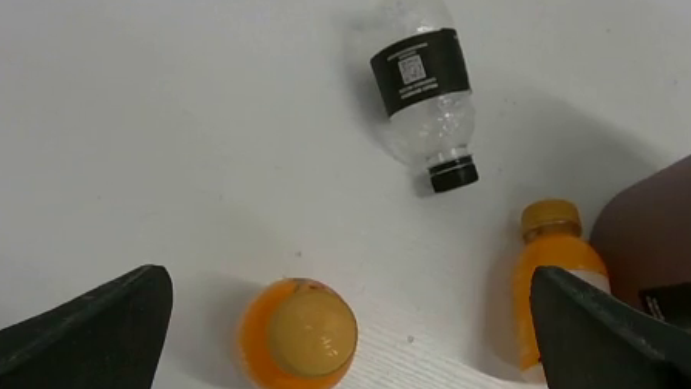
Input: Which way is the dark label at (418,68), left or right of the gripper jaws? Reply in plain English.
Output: For alignment with the dark label at (418,68), the direction of travel is right.
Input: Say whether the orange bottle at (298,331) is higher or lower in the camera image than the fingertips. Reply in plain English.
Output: In the camera image, the orange bottle at (298,331) appears lower than the fingertips.
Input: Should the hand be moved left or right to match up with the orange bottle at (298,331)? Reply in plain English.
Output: To bring the tool in line with the orange bottle at (298,331), nudge it left.
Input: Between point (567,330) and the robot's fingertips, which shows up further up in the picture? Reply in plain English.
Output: In the picture, the robot's fingertips appear further up.
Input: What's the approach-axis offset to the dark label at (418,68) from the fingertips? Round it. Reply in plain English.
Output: The forward distance from the fingertips along the approach axis to the dark label at (418,68) is 23cm.
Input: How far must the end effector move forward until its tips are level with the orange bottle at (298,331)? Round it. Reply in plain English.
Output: The approach depth from the fingertips to the orange bottle at (298,331) is about 6cm.
